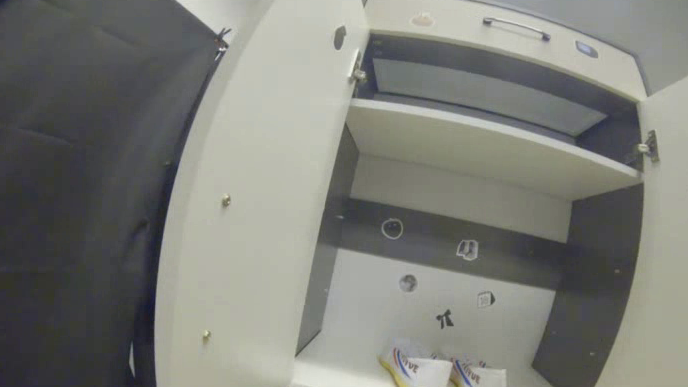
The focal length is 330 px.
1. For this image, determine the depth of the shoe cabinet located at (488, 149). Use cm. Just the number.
53
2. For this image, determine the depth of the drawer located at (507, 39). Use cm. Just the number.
47
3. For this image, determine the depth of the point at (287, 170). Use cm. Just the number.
30
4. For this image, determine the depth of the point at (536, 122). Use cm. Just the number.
68
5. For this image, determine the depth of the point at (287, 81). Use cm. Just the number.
26
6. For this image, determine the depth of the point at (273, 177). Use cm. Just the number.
27
